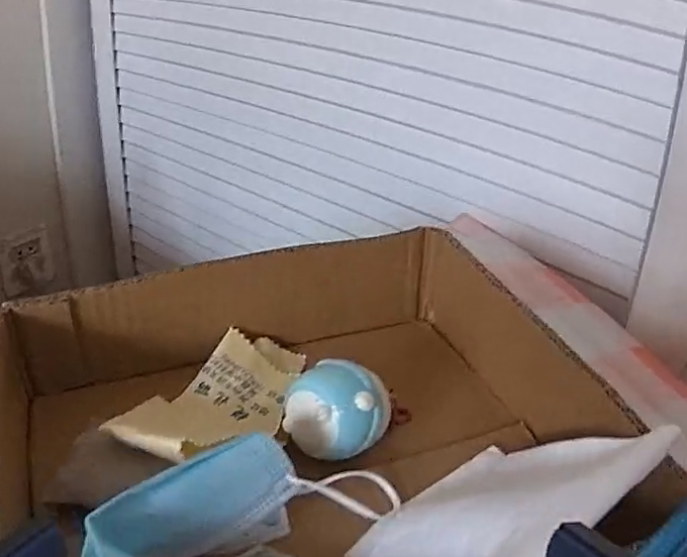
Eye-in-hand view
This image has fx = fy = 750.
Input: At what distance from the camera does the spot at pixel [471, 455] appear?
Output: 354 mm
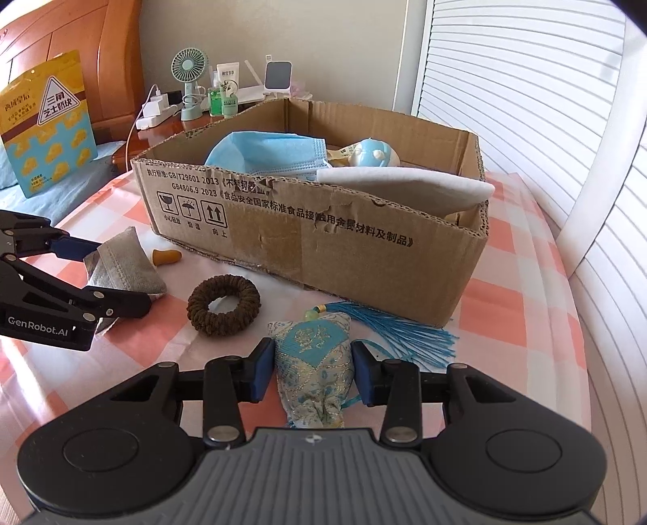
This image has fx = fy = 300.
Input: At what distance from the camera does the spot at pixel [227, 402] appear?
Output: 69 mm
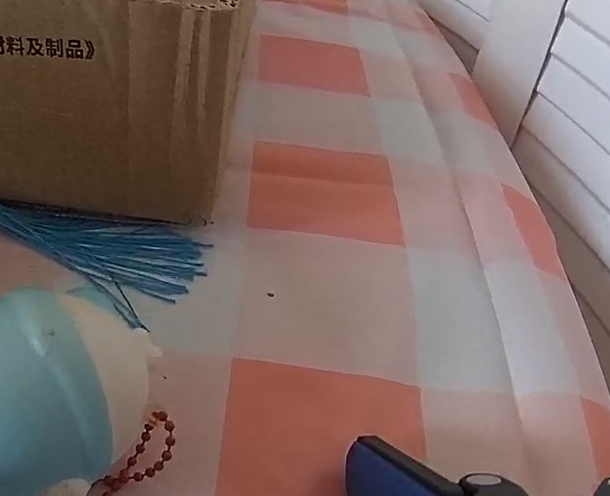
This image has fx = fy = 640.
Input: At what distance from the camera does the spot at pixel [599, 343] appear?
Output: 331 mm
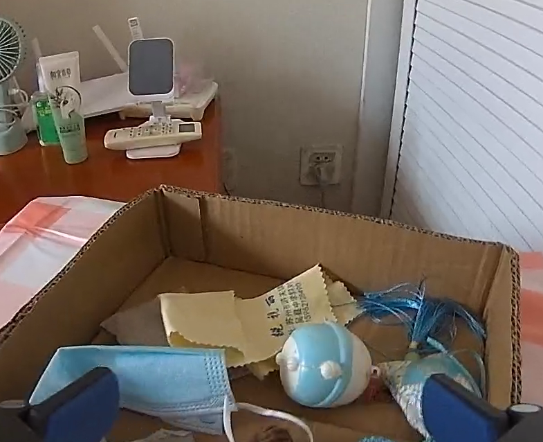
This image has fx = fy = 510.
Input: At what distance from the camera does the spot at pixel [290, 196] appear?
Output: 1077 mm
